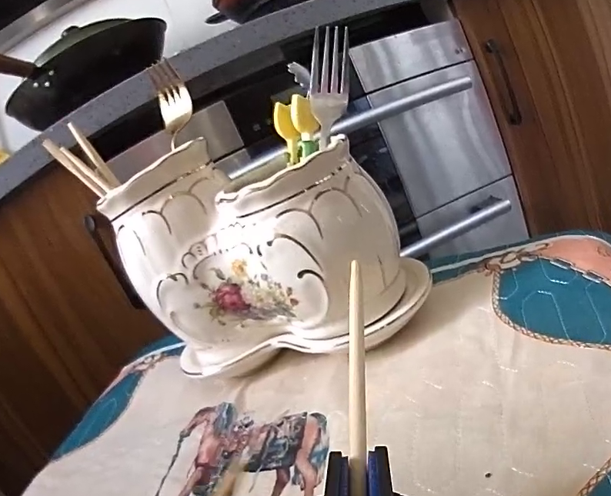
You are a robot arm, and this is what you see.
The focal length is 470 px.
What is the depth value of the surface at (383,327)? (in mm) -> 249
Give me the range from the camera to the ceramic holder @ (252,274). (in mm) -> 258
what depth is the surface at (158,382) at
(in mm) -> 363
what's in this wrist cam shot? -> A gripper holds a chopstick over a patterned tablecloth in a kitchen, facing a floral white ceramic holder with forks and other utensils in it.
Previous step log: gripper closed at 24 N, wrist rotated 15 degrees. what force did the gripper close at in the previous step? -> It closed at 24 N.
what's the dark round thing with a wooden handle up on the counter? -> a frying pan or wok
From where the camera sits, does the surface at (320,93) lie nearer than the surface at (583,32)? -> Yep
